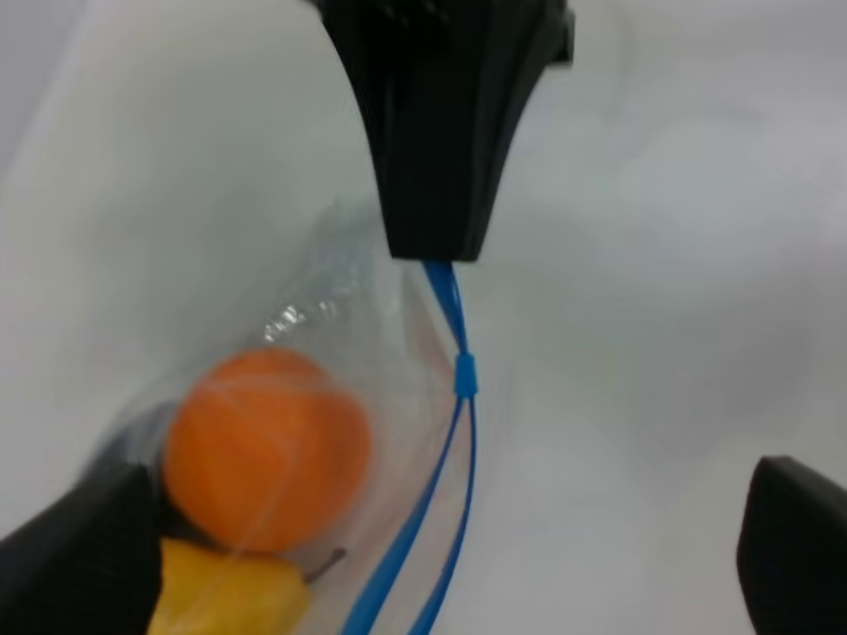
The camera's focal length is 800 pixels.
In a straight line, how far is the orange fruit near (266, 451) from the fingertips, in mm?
193
